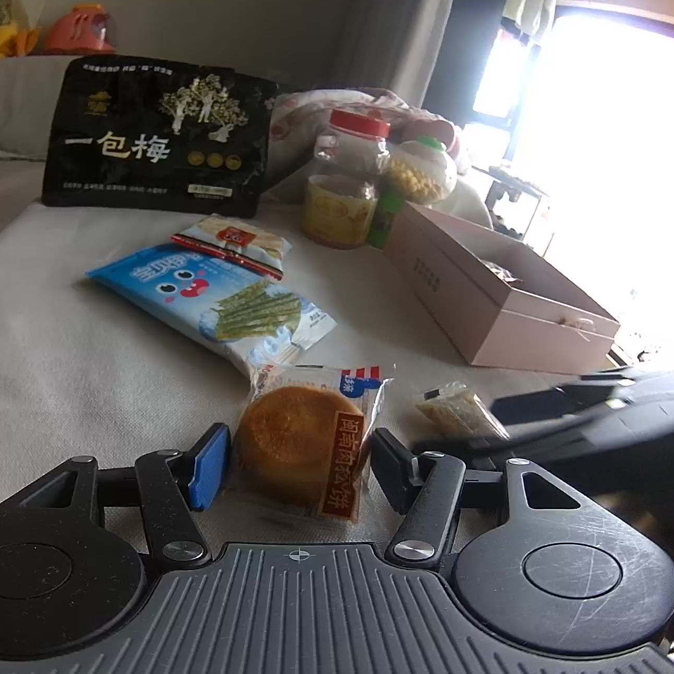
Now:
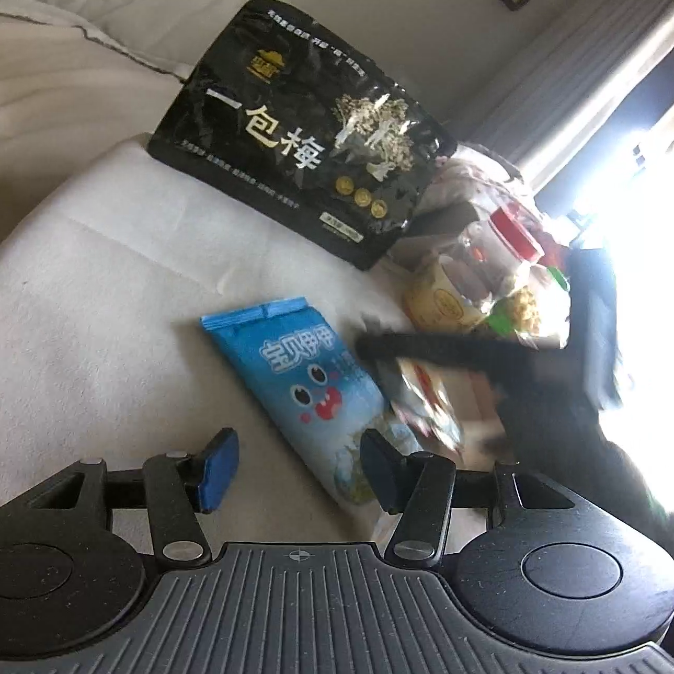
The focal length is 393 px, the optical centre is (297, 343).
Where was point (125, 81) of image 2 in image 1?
[29, 178]
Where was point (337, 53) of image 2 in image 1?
[144, 68]
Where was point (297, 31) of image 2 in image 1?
[109, 69]
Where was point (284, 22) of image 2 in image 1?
[97, 68]
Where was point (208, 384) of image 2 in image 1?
[97, 307]
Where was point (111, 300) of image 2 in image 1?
[24, 285]
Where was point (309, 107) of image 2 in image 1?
[142, 116]
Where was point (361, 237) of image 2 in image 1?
[230, 190]
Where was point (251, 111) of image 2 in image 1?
[101, 139]
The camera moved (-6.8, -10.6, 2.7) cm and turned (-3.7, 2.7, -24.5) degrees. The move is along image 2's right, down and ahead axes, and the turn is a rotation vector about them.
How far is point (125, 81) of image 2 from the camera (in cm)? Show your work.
Match in image 1: (29, 178)
Lens distortion: too large to triangulate
Depth by eye ≈ 48.8 cm
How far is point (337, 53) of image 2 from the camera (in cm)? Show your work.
Match in image 1: (144, 68)
Lens distortion: too large to triangulate
Depth by eye ≈ 25.6 cm
